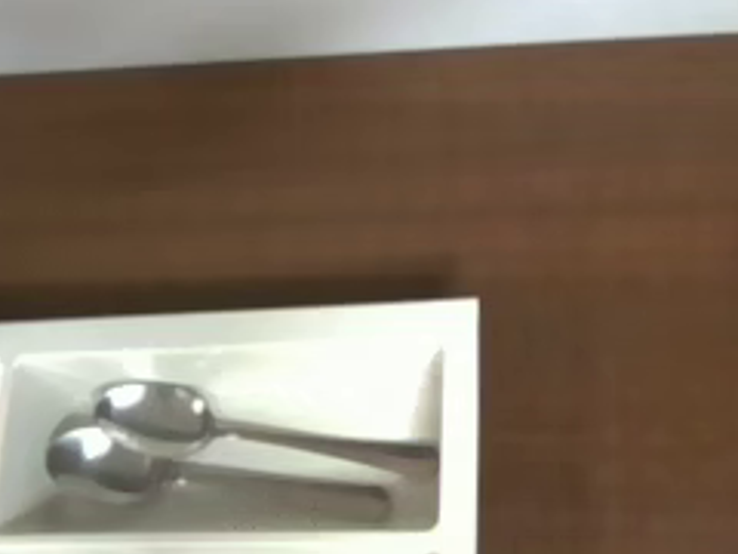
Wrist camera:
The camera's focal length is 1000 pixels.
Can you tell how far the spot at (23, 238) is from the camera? Around 662 mm.
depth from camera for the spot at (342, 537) Around 489 mm.
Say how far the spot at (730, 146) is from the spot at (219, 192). Around 304 mm.
